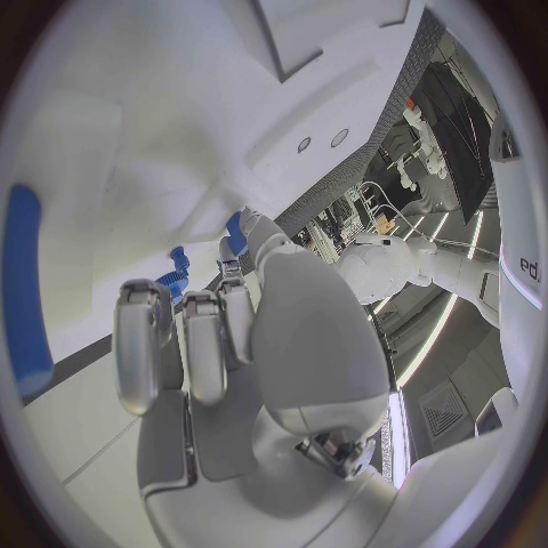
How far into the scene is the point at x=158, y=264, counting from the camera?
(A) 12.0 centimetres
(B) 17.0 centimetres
(A)

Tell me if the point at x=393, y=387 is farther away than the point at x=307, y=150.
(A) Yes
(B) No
(A)

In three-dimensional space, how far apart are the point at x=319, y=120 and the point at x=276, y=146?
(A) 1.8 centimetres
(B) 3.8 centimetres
(B)

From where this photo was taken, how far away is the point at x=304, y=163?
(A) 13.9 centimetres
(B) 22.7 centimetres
(A)

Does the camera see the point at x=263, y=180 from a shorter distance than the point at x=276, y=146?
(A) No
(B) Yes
(A)

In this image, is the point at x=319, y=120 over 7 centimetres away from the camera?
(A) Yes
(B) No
(A)

